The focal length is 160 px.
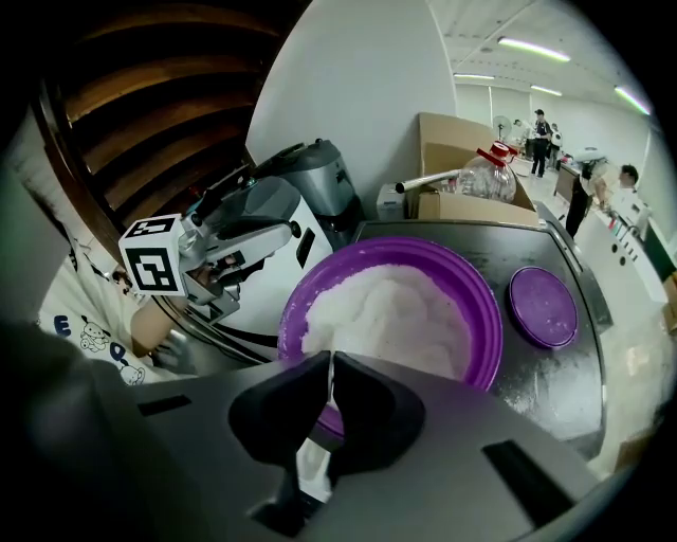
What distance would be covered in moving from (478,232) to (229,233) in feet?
1.681

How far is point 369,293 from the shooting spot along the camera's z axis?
0.154m

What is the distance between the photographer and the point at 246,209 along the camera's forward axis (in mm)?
313

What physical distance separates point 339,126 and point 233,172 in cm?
104.8

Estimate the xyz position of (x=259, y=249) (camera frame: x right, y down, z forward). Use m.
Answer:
(-0.086, -0.029, 0.171)

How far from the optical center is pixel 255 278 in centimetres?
34.9

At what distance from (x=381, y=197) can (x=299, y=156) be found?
532mm

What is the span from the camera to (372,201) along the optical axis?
1.327 m

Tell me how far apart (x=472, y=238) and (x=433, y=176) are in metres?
0.359

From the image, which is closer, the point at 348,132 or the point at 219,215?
the point at 219,215

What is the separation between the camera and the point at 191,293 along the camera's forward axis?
0.469 ft

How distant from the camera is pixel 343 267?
0.537 feet

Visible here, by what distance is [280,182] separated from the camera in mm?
431

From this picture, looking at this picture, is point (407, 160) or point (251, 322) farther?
point (407, 160)

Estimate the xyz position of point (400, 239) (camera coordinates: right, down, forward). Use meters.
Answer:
(0.064, -0.034, 0.147)

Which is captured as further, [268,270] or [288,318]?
[268,270]

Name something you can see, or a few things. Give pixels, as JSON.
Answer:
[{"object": "scoop", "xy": [313, 466]}]

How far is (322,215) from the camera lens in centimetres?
89.7
